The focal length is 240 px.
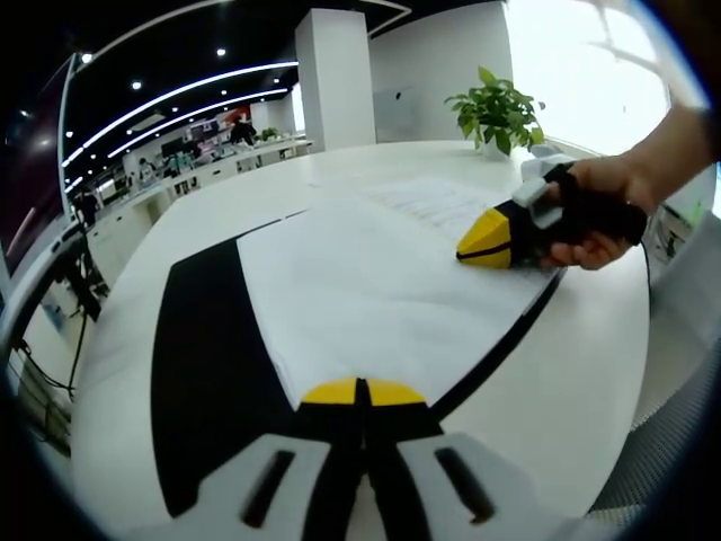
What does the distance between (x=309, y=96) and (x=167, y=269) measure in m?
3.019

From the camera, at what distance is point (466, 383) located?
11.4 cm

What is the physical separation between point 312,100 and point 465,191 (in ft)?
9.368

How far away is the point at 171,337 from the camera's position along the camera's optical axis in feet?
0.506

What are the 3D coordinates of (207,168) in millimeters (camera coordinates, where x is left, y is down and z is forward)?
(1444, -949, 1717)

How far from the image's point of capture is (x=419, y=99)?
2490 mm

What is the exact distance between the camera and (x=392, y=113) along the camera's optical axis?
2.955 meters

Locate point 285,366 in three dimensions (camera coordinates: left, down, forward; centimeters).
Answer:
(4.8, 6.0, 13.3)

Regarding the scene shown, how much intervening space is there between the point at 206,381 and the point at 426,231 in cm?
24.1

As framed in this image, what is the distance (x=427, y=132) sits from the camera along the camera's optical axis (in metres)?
2.657

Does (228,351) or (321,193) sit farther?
(321,193)

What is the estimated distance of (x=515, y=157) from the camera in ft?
2.628

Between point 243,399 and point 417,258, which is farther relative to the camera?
point 417,258

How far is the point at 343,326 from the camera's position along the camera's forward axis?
0.156 m

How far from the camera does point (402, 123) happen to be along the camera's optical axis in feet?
9.534

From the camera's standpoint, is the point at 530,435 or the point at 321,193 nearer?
the point at 530,435

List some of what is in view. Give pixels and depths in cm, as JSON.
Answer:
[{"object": "potted plant", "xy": [496, 112], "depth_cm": 60.7}]

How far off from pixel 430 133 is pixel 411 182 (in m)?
2.860
